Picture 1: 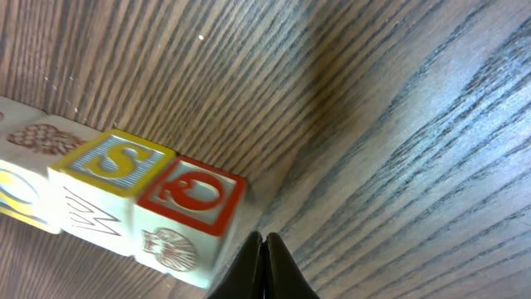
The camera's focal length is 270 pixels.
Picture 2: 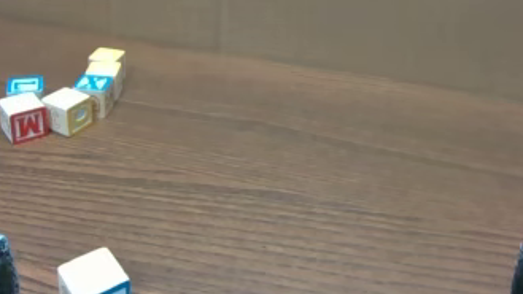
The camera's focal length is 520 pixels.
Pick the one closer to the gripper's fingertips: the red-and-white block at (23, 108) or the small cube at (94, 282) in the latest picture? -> small cube
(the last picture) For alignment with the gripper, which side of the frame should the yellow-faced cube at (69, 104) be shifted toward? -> right
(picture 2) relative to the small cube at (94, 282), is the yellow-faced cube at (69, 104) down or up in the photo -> up
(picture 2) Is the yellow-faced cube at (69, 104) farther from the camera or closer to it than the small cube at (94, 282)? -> farther
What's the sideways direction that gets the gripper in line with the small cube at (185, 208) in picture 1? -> left
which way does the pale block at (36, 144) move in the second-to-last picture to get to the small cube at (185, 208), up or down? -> down
